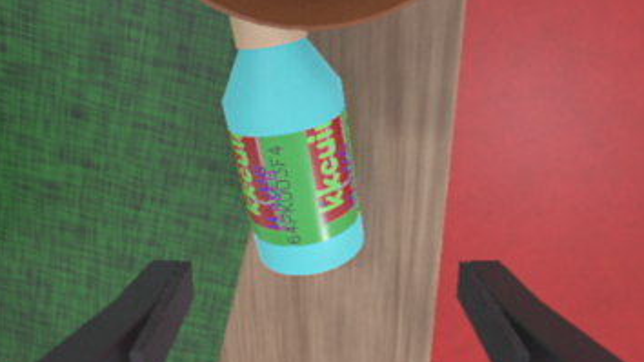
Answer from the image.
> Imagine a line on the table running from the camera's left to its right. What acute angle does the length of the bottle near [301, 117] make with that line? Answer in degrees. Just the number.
81
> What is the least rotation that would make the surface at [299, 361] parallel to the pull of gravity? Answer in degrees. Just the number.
90
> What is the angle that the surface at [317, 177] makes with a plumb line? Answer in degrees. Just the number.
62
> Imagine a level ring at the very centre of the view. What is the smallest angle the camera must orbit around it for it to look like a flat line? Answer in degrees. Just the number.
64
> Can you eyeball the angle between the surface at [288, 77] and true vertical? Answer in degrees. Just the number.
54
